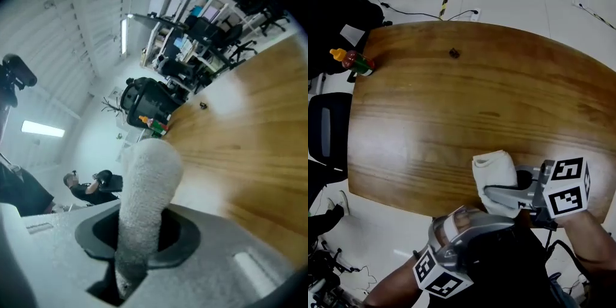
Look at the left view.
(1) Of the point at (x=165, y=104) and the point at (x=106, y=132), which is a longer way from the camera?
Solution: the point at (x=106, y=132)
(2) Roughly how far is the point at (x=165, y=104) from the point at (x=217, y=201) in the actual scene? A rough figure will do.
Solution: approximately 0.9 metres
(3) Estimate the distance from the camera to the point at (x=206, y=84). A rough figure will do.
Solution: approximately 1.7 metres
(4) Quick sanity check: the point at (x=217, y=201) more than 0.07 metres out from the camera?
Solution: yes
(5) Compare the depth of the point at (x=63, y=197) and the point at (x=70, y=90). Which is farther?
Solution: the point at (x=63, y=197)
